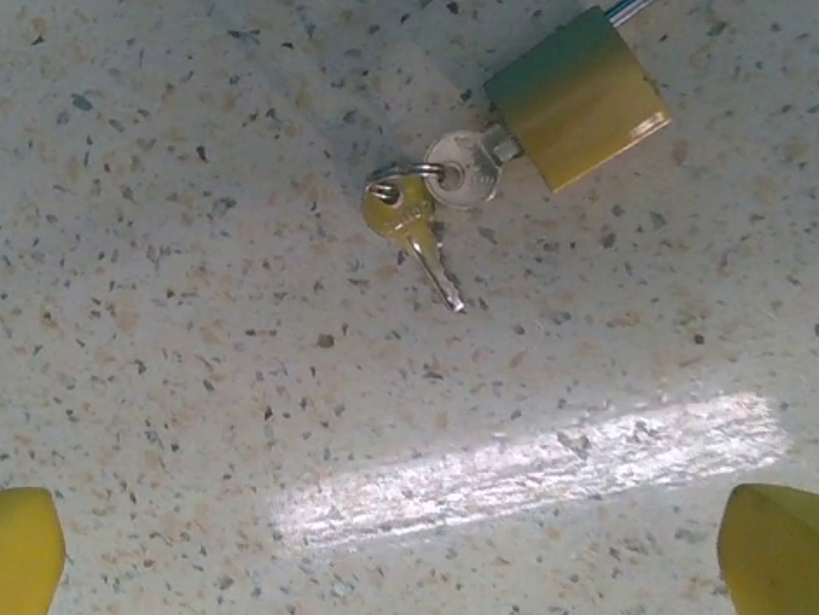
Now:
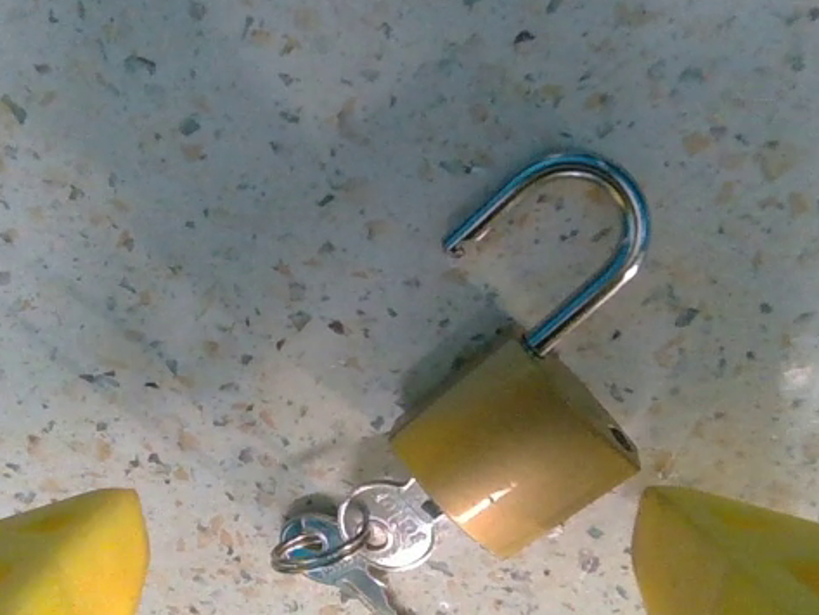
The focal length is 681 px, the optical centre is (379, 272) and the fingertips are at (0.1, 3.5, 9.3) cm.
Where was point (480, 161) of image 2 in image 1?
out of view
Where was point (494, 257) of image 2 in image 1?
out of view
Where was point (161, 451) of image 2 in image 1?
[279, 107]
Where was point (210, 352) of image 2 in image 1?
[345, 20]
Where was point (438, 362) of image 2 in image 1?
[526, 46]
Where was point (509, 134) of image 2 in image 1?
out of view
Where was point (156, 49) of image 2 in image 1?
out of view
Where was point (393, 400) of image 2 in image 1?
[482, 76]
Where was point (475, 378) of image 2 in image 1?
[560, 38]
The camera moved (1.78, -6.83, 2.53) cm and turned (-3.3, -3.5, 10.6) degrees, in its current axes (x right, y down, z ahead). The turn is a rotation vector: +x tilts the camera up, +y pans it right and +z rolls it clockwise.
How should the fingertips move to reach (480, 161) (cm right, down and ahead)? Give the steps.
Same point in image 1: out of view, so can't triangulate
Depth ≈ 8.9 cm
Right of the camera = (x - centre x) · depth / focal length = (480 - 379) · 8.9 / 681 = 1.3 cm
Down from the camera = (y - centre y) · depth / focal length = (161 - 272) · 8.9 / 681 = -1.5 cm
Offset = (right, down, depth) - fingertips = (1.3, -1.5, 8.9) - (0.1, 3.5, 9.3) = (1.2, -5.0, -0.4) cm
Would the fingertips close on that exact spot? no
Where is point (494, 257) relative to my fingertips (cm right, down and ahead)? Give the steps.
Same point in image 1: out of view, so can't triangulate
Depth ≈ 9.3 cm
Right of the camera = (x - centre x) · depth / focal length = (494 - 379) · 9.3 / 681 = 1.6 cm
Down from the camera = (y - centre y) · depth / focal length = (257 - 272) · 9.3 / 681 = -0.2 cm
Offset = (right, down, depth) - fingertips = (1.6, -0.2, 9.3) - (0.1, 3.5, 9.3) = (1.5, -3.7, 0.0) cm
Would the fingertips close on that exact spot? no
